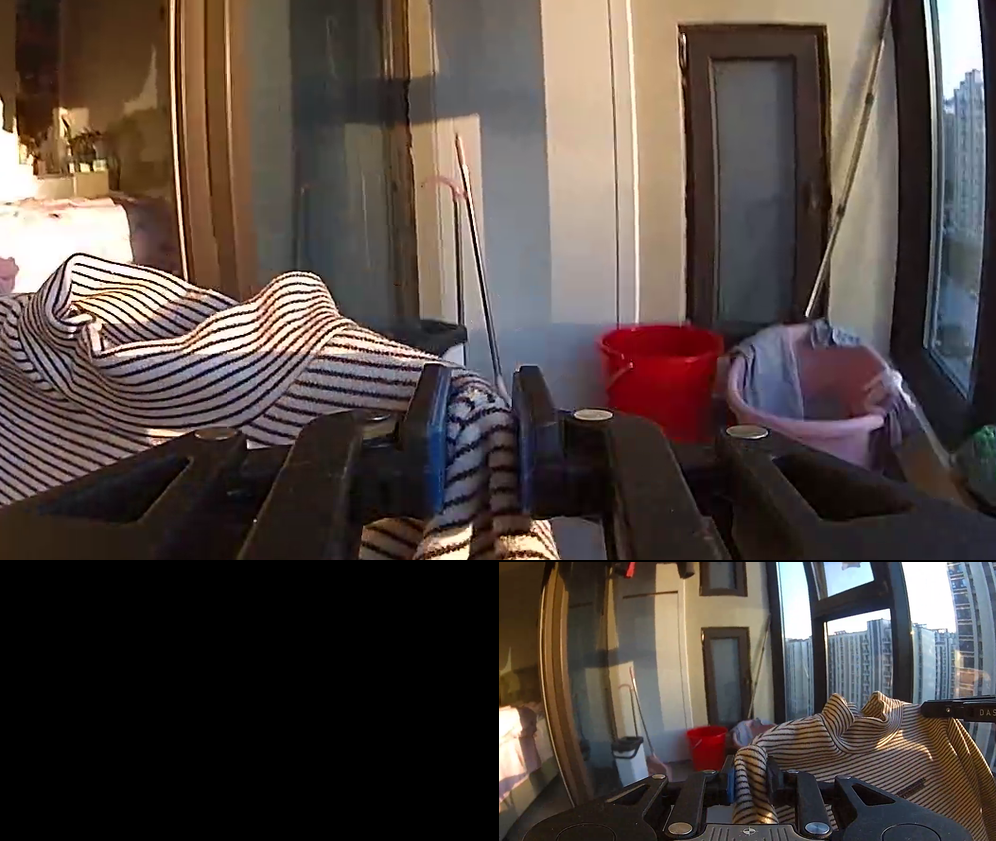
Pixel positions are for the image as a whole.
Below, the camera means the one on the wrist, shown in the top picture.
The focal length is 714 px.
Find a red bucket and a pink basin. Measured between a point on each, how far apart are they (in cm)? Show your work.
Red bucket: at (659, 380), depth ≈ 168.6 cm
Pink basin: at (810, 398), depth ≈ 164.7 cm
Gap across the image ≈ 41.1 cm
Depth gap = 168.6 − 164.7 = 3.9 cm
Straight-line distance = √(gap across the image² + depth gap²) = √(41.1² + 3.9²) = 41.3 cm
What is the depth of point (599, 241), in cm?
205.2
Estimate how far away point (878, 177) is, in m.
1.785
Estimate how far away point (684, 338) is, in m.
1.900
